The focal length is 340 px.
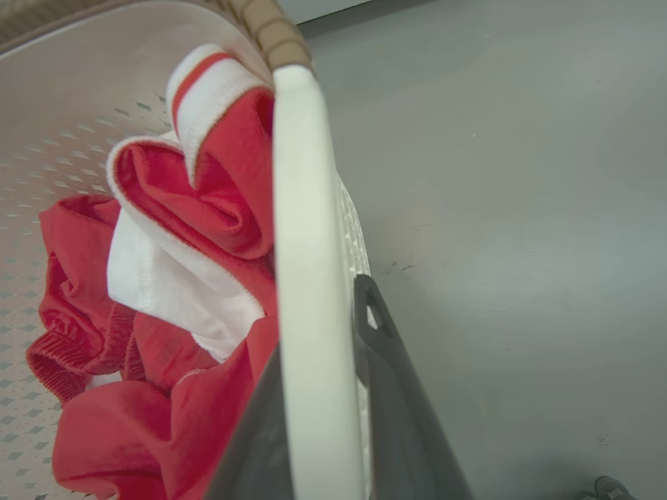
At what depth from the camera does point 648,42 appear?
0.294 metres

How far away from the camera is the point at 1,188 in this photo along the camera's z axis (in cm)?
21.4

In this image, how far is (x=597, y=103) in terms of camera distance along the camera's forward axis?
29.0cm

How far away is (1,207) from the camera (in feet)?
0.718

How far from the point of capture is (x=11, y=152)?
20.3 cm
